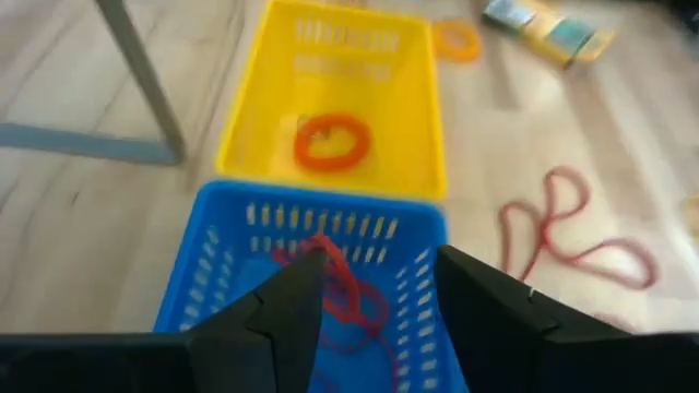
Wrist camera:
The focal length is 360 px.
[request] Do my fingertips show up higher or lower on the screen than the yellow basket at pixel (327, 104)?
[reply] lower
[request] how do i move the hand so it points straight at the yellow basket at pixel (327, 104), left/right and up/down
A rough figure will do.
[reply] left by 3 cm, up by 3 cm
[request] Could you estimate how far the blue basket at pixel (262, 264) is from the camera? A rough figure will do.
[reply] 20 cm
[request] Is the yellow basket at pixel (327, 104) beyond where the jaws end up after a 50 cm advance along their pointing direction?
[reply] no
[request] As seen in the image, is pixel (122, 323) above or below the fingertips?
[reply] below
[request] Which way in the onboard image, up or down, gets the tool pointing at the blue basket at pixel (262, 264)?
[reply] down
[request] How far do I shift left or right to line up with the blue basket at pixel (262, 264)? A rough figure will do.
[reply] left by 6 cm
